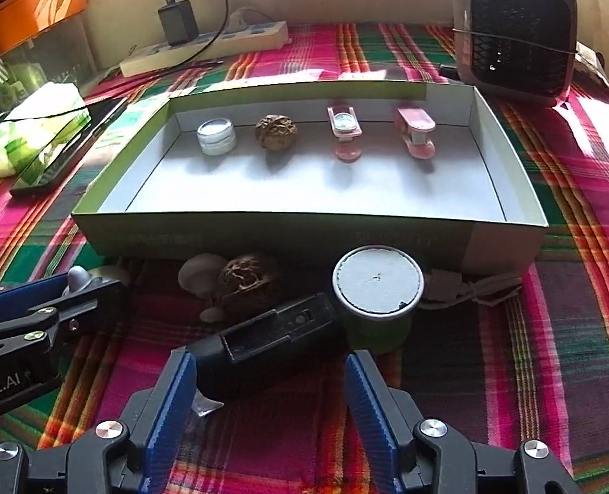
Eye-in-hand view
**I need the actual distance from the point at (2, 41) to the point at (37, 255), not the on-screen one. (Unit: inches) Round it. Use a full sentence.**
As the crow flies, the point at (2, 41) to the point at (37, 255) is 16 in.

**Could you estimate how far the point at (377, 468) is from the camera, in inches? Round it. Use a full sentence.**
The point at (377, 468) has a depth from the camera of 3 in.

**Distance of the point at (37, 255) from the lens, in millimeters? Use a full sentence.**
The point at (37, 255) has a depth from the camera of 212 mm.

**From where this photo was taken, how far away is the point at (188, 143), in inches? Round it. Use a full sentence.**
Along the camera's viewing axis, the point at (188, 143) is 11 in out.

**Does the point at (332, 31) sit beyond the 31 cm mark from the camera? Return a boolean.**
true

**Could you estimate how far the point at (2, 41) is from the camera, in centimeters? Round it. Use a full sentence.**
The estimated depth of the point at (2, 41) from the camera is 33 cm.

